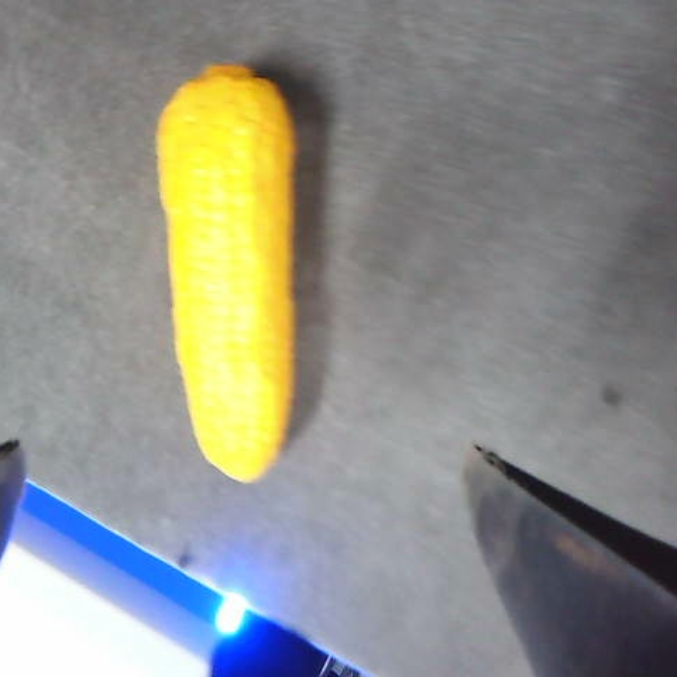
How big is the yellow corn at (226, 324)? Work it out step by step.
Real span ≈ 13.4 cm
Edge pixels: (226, 65), (226, 473)
Span in the image = 473 − 65 = 408 px
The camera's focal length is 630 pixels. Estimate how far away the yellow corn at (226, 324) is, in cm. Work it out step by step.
Depth = focal length × real span ÷ span in the image = 630 × 13.4 ÷ 408 = 20.7 cm
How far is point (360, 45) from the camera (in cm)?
22.0
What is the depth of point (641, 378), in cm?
20.7
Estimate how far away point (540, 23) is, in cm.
20.4
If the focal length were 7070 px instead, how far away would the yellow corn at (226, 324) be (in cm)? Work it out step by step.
Depth = focal length × real span ÷ span in the image = 7070 × 13.4 ÷ 408 = 232.2 cm
